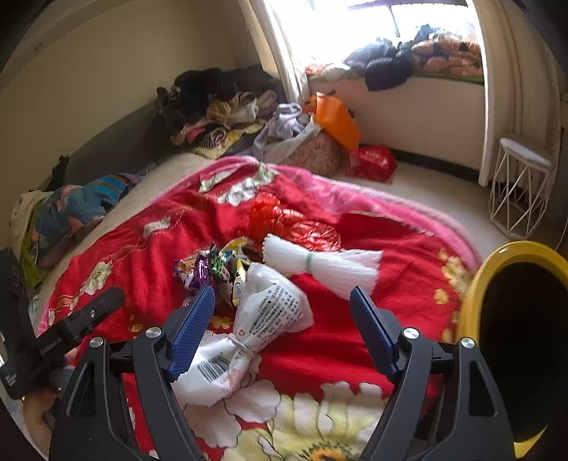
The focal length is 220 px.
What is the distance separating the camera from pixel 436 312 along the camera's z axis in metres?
0.17

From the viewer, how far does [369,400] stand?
0.428 ft

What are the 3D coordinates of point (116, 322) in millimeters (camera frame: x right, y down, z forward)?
(-285, 155, 270)

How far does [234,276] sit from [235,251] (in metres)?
0.04

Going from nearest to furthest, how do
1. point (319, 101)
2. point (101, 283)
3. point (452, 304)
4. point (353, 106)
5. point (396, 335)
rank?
1. point (396, 335)
2. point (452, 304)
3. point (101, 283)
4. point (319, 101)
5. point (353, 106)

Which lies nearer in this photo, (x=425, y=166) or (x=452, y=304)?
(x=452, y=304)

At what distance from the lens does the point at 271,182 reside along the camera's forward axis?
1.522ft

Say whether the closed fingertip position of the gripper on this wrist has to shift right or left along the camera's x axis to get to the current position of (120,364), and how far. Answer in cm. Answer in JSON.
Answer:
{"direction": "left", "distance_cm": 6.8}

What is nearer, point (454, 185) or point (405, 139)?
point (454, 185)

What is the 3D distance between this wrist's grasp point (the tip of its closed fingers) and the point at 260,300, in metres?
0.07

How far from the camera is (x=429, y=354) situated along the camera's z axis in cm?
5.8

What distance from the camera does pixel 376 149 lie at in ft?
4.51

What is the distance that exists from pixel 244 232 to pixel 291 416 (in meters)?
0.27

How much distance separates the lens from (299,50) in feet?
4.58

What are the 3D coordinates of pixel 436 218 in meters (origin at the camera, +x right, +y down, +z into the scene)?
(0.244, -0.023, 0.282)

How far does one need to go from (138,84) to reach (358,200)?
2.49 meters

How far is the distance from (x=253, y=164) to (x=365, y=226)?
396 mm

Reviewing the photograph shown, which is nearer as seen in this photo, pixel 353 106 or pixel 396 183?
pixel 396 183

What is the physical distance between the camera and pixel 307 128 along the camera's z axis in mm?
1309

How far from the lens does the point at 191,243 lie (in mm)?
384

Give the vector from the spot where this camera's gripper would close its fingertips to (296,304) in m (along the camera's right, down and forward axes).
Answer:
(0.012, 0.031, 0.067)

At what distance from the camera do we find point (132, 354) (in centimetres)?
6.1

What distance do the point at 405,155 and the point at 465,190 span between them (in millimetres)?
527

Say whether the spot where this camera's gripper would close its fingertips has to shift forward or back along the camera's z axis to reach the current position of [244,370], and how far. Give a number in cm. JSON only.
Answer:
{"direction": "forward", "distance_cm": 3.1}

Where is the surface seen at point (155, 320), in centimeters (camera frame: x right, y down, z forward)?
(-17.3, 11.8, 24.2)

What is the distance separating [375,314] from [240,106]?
1767 millimetres

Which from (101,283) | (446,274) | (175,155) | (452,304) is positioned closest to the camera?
(452,304)
